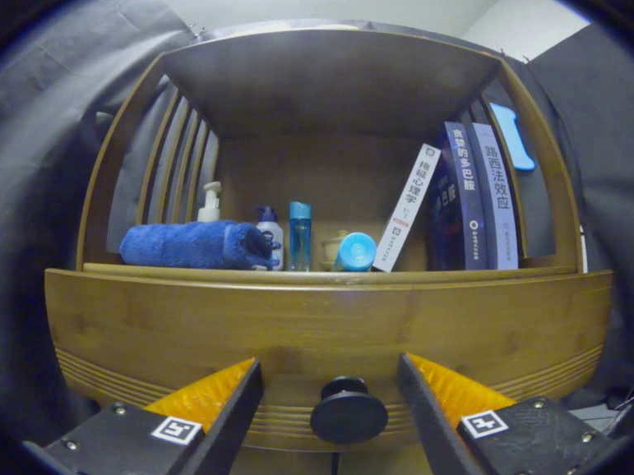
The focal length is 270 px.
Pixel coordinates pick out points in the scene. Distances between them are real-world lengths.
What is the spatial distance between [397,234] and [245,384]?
32.9cm

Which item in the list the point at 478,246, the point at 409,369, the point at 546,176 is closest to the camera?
the point at 409,369

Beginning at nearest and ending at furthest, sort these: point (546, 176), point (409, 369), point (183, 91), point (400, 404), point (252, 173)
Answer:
point (409, 369)
point (400, 404)
point (546, 176)
point (183, 91)
point (252, 173)

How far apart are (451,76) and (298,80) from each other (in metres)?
0.267

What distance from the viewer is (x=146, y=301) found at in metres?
0.167

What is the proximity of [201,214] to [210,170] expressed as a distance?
0.492ft

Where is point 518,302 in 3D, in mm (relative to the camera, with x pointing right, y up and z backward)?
(162, -57, -166)

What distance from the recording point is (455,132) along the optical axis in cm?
36.2

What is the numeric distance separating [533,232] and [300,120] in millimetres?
508

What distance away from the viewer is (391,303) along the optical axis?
0.549 ft

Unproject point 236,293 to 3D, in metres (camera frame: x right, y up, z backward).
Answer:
(-0.054, -0.042, -0.169)

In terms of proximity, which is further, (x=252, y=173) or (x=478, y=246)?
(x=252, y=173)

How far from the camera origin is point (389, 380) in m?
0.154

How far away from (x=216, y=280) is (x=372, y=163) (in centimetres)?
51.3

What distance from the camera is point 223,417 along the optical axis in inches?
3.02

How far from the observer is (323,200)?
57.3 cm

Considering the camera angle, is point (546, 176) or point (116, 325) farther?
point (546, 176)

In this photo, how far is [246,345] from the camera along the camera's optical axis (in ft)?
0.528

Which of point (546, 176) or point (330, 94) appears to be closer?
point (546, 176)

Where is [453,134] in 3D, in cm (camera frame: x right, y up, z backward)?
(21.4, 19.5, -36.3)

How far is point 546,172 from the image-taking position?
0.760 feet

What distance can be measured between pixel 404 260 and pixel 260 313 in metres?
0.428

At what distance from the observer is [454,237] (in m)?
0.374
